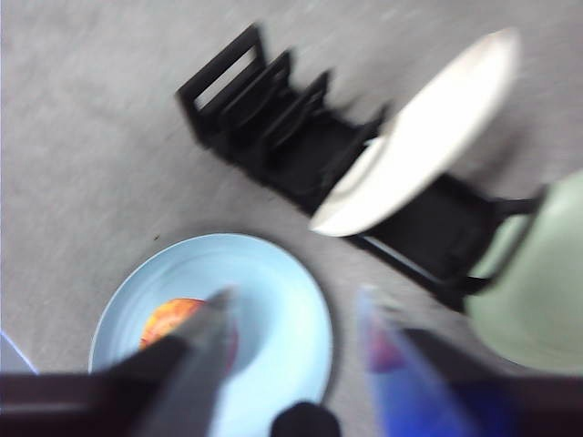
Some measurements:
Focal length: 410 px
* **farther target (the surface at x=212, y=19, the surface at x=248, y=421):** the surface at x=212, y=19
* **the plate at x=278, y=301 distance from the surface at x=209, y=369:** 28.0cm
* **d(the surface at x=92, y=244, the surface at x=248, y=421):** 23.1cm
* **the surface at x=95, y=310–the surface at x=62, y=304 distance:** 3.4cm
